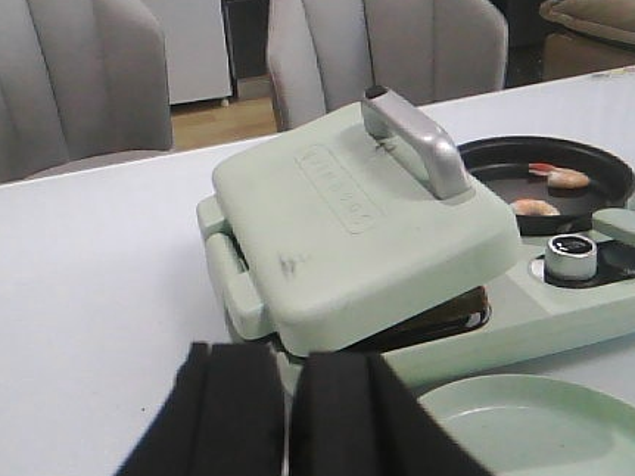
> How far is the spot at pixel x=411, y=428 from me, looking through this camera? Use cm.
8.9 cm.
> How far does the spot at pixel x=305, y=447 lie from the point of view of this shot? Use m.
0.090 m.
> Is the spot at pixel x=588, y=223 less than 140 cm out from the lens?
Yes.
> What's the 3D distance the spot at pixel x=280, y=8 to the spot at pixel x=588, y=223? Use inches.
37.4 in.
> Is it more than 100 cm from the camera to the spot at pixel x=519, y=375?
No.
